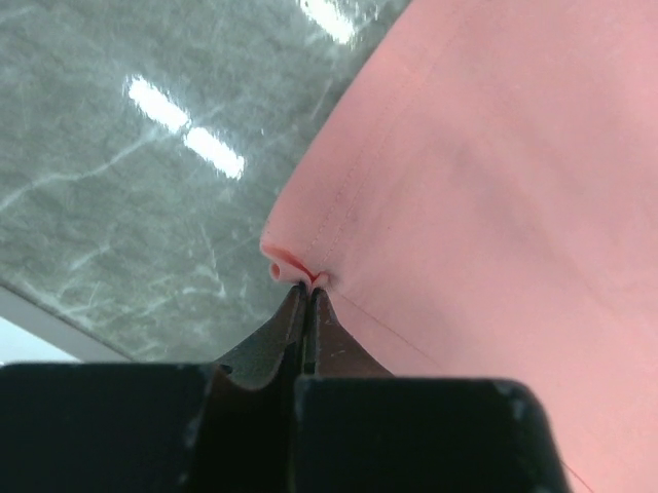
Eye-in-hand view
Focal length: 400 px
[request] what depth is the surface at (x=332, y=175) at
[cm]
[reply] It's about 20.1 cm away.
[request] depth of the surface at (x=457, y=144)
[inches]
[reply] That's 7.8 in.
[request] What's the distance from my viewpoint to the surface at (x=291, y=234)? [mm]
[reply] Maybe 204 mm.
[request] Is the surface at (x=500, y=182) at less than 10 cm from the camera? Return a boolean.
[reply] false
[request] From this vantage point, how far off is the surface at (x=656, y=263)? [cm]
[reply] About 22.2 cm from the camera.
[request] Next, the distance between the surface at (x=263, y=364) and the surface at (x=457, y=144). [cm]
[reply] Approximately 15.9 cm.
